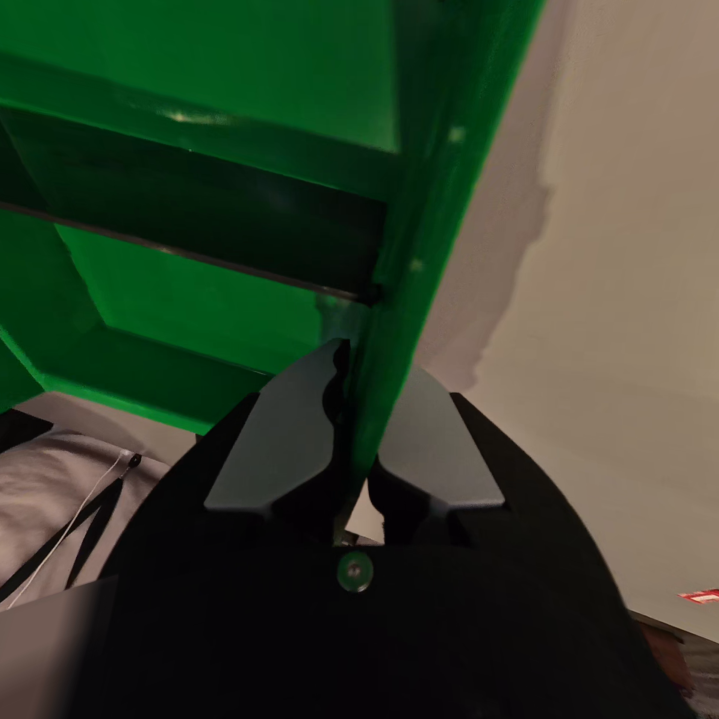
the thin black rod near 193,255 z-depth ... 97 mm
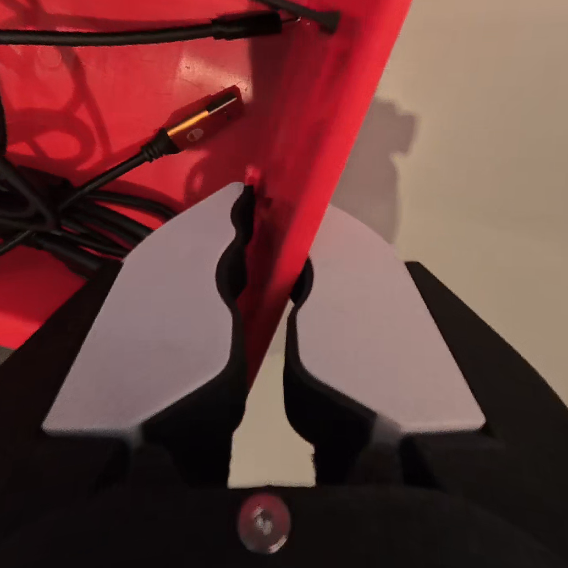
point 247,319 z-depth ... 120 mm
